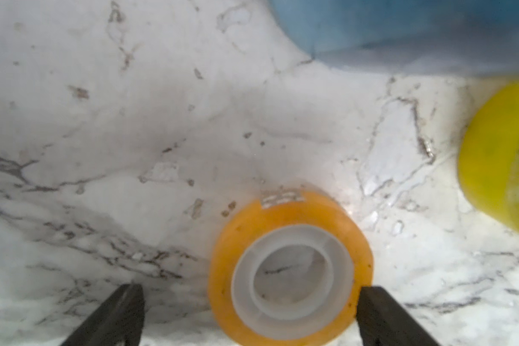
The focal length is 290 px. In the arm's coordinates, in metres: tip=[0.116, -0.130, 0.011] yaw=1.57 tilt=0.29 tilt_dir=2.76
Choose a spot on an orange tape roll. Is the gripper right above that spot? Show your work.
Orange tape roll: pixel (289, 273)
Spot straight below the gripper: (249, 299)
Error right in the picture ≈ 0.014 m
Error up in the picture ≈ 0.005 m
Picture right, in the arm's axes = (cos(yaw), sin(yaw)) = (cos(1.57), sin(1.57)) = (0.001, 1.000)
Picture up, in the arm's axes = (-sin(yaw), cos(yaw)) = (-1.000, 0.001)
Move = error right · picture right + error up · picture up = 0.014 · (0.001, 1.000) + 0.005 · (-1.000, 0.001) = (-0.005, 0.014) m
New position = tip + move = (0.116, -0.130) + (-0.005, 0.014) = (0.111, -0.116) m
Distance to move = √((-0.005)² + 0.014²) = 0.015 m
Lined up (within 0.02 m)? 0.015 < 0.02, so yes
